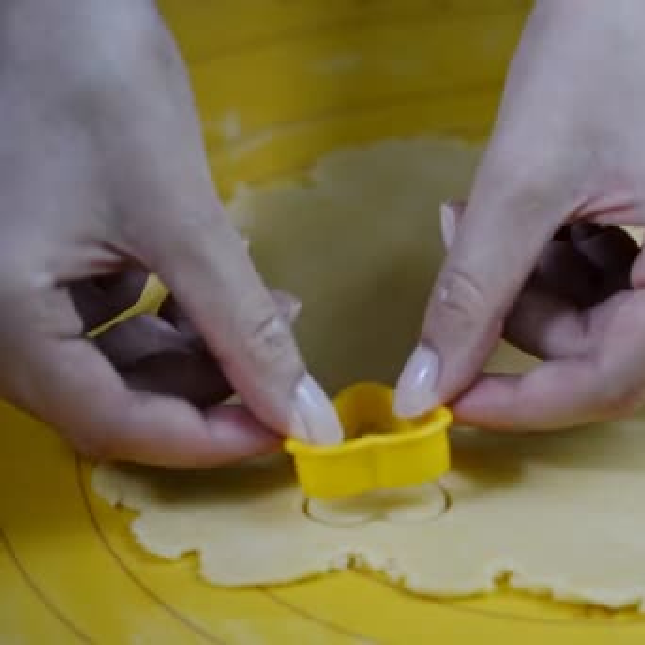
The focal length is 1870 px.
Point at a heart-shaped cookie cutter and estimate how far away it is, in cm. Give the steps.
Position in the image: (374, 447)
Edge pixels: (295, 466), (449, 427)
Size in the image = √((449 − 295)² + (466 − 427)²) = 159 px
Physical size ≈ 4.5 cm
Distance from the camera = focal length × physical size ÷ size in the image = 1870 × 4.5 ÷ 159 = 52.9 cm
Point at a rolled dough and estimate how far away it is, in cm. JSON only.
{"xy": [613, 495], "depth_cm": 55.1}
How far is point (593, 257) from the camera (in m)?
0.587
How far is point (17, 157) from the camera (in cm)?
49.3
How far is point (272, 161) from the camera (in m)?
0.729
